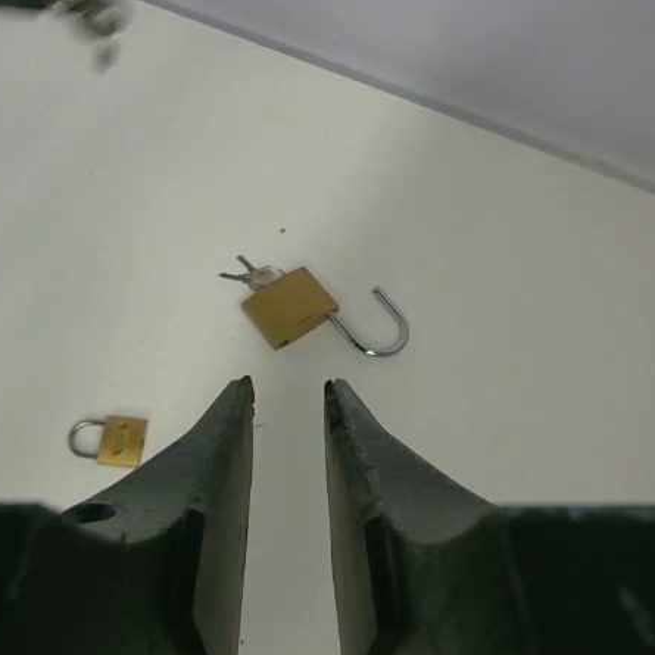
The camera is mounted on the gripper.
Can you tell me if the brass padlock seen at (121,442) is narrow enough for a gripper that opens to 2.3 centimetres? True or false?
False.
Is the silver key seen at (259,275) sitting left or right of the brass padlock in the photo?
right
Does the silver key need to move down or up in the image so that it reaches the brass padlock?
down
